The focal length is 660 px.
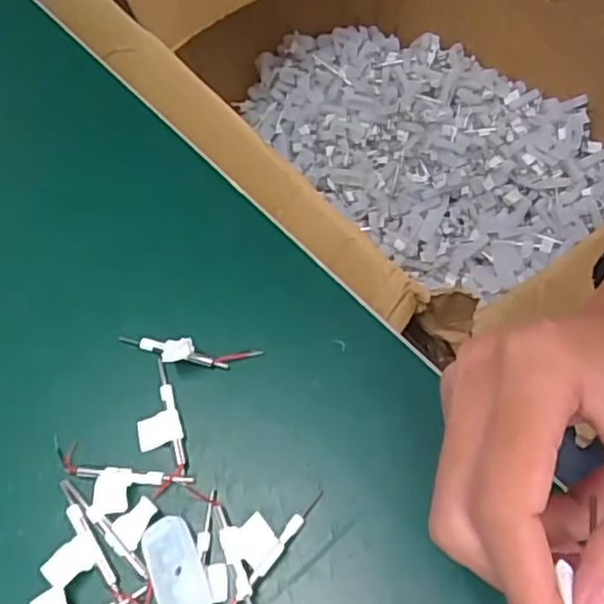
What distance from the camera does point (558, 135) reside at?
73.9 centimetres

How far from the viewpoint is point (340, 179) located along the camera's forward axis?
81.4 cm

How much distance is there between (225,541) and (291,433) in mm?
55

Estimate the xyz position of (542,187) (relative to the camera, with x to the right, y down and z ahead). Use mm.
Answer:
(288, -137, 753)

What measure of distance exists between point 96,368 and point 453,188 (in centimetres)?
55.9

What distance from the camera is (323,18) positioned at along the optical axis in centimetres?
83.5

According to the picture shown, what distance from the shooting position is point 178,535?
0.999 feet

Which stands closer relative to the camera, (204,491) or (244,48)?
(204,491)

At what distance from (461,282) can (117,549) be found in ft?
1.835

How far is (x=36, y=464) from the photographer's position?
336 mm

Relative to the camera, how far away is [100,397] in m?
0.346

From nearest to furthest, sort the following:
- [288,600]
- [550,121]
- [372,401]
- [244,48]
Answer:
1. [288,600]
2. [372,401]
3. [550,121]
4. [244,48]

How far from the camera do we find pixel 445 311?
370 millimetres

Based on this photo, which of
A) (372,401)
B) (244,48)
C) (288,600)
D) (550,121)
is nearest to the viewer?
(288,600)

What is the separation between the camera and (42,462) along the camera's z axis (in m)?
0.336

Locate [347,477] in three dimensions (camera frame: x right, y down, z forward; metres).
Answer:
(0.022, 0.079, 0.315)

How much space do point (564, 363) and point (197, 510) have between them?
18.7 cm

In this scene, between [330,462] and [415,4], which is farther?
[415,4]

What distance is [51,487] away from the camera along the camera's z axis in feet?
1.076

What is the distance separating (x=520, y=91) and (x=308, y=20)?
290 mm

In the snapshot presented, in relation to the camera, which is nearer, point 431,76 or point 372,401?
point 372,401

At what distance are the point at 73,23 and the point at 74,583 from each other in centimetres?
38.1

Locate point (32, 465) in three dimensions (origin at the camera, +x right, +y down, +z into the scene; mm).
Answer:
(-124, 74, 337)
